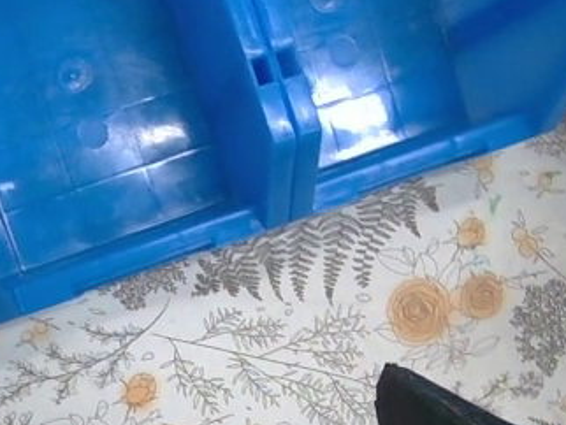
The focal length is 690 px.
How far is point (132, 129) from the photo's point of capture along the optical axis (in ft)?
1.27

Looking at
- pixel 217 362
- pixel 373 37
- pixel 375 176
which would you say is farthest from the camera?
pixel 373 37

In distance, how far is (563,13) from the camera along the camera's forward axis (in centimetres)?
34.4

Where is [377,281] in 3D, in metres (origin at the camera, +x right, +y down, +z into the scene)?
(0.055, 0.042, 0.423)

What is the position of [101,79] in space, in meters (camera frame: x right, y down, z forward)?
(-0.102, -0.074, 0.386)

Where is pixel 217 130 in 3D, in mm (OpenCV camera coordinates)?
(-37, -44, 381)

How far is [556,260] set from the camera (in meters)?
0.45

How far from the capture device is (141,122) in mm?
390

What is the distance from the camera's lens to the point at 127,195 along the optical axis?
38.5 centimetres

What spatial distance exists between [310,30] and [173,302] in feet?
0.58

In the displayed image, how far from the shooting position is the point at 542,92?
0.37m

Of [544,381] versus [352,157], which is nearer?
[352,157]

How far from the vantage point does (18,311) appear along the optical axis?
319 millimetres

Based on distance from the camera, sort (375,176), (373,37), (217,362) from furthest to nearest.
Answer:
(373,37)
(217,362)
(375,176)

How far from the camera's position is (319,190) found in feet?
1.17

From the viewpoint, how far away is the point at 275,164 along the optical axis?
305mm

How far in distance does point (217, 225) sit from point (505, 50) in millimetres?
178

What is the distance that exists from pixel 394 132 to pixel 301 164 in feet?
0.43

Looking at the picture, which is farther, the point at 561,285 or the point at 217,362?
the point at 561,285

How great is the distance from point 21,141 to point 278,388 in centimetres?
20.5

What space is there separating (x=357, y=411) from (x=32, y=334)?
0.20m

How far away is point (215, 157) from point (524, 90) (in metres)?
0.17

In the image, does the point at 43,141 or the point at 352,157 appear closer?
the point at 43,141
